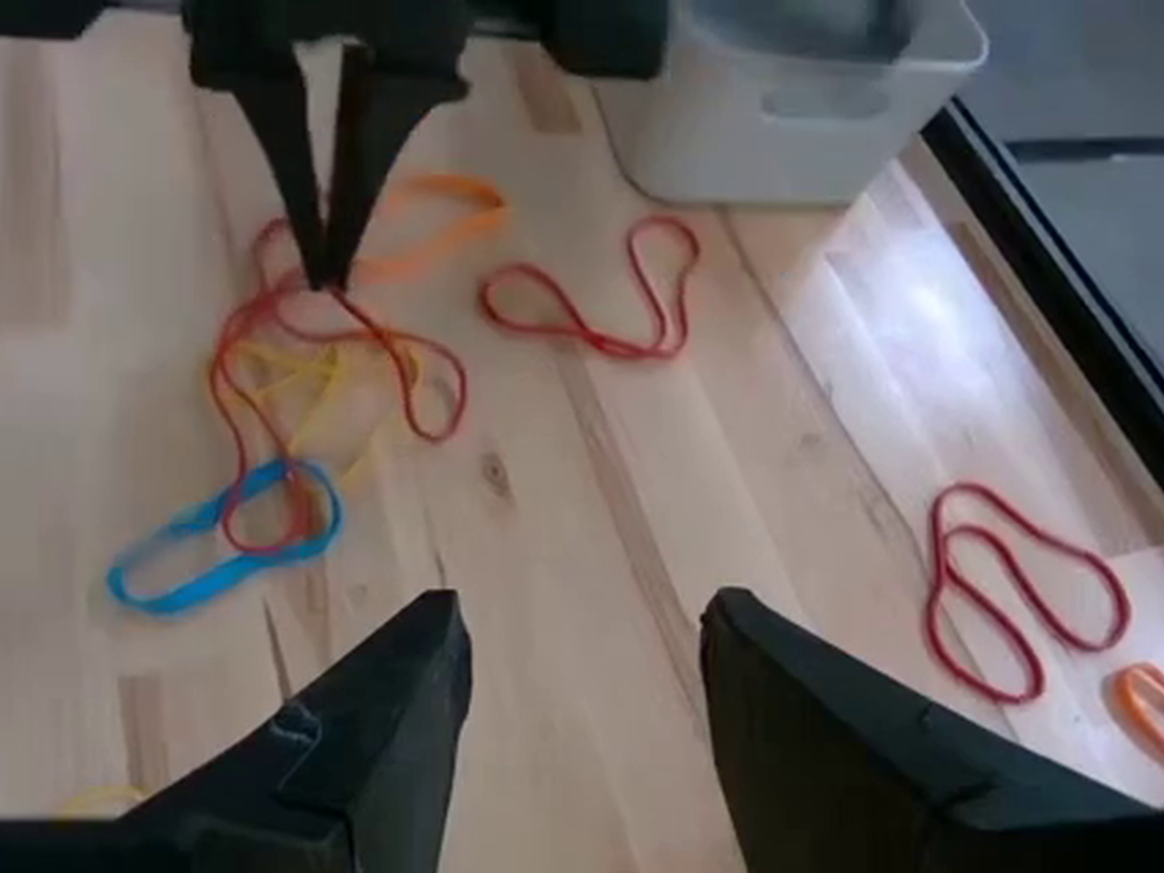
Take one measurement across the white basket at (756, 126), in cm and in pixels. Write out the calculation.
Real size ≈ 14.2 cm
Edges: (601, 102), (944, 102)
Size in pixels = 944 - 601 = 343 px
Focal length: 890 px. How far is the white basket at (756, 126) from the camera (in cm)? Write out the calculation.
Depth = focal length · real size / size in pixels = 890 · 14.2 / 343 = 36.8 cm
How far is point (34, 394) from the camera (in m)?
0.289
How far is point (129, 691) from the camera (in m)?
0.251
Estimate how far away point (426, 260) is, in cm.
34.8
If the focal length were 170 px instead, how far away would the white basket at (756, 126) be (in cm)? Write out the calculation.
Depth = focal length · real size / size in pixels = 170 · 14.2 / 343 = 7.0 cm
